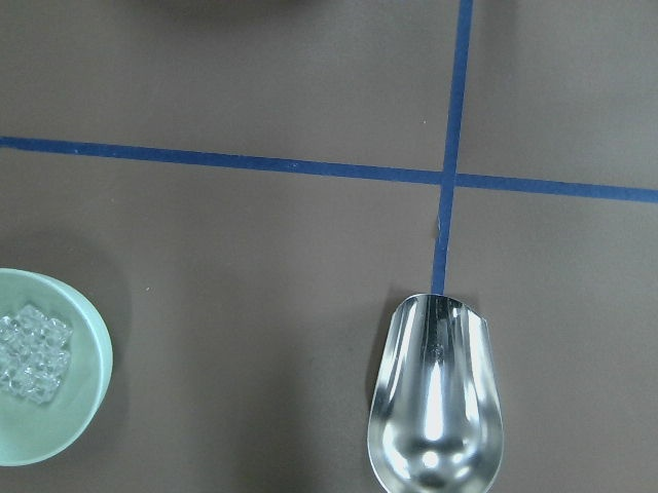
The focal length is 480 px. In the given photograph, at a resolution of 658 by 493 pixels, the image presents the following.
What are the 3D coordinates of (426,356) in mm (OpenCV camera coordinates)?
(70, 82, 349)

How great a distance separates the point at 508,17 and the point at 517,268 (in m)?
0.189

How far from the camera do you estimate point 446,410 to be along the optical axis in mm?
344

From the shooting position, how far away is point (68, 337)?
362 millimetres

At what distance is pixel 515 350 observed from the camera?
0.367m

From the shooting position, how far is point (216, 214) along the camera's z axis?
367mm

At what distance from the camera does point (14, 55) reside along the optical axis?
364 mm

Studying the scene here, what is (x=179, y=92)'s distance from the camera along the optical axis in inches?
14.27

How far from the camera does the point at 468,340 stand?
351mm

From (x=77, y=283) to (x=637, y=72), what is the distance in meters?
0.458

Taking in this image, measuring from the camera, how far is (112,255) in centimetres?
37.0

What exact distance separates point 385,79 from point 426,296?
0.547 feet

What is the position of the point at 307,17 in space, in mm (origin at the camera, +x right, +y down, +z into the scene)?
(-17, -171, 358)

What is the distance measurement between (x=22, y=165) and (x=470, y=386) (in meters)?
0.379

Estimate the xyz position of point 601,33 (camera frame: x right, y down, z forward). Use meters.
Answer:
(0.204, -0.159, 0.355)

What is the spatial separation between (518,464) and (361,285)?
18.7 cm

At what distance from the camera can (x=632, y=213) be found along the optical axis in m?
0.361

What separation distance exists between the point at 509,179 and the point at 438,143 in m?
0.060
